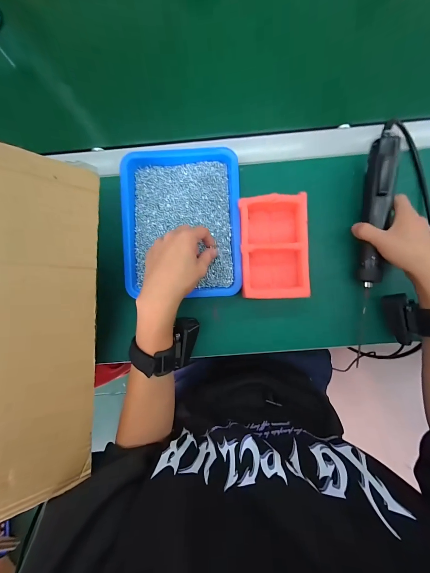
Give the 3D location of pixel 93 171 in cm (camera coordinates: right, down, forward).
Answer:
(-14.2, -13.6, 29.5)

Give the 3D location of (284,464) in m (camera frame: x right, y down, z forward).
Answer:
(0.073, 0.188, 0.265)

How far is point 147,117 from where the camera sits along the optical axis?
840mm

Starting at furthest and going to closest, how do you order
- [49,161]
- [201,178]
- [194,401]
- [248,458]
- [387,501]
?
1. [194,401]
2. [201,178]
3. [248,458]
4. [49,161]
5. [387,501]

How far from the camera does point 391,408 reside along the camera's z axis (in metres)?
0.627

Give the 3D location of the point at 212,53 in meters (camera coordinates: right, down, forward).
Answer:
(-0.007, -0.707, 0.763)

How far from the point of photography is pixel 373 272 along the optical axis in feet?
1.172

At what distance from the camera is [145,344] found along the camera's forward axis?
29.8 centimetres

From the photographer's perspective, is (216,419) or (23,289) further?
(216,419)

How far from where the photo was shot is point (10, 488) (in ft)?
0.827

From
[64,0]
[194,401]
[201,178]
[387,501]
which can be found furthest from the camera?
[64,0]

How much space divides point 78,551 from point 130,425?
0.118 meters

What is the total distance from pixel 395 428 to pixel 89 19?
1289 millimetres

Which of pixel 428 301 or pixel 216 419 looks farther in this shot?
pixel 216 419

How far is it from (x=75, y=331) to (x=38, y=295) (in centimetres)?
5.4

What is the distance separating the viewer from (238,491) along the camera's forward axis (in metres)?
0.259

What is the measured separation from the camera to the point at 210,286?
0.385 m

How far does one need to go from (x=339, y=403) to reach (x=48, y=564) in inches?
28.30

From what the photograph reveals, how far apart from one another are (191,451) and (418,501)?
0.758 ft

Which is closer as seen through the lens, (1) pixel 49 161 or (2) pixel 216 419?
(1) pixel 49 161

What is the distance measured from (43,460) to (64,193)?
291mm

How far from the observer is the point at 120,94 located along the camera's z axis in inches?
30.68

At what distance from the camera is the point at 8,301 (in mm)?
240
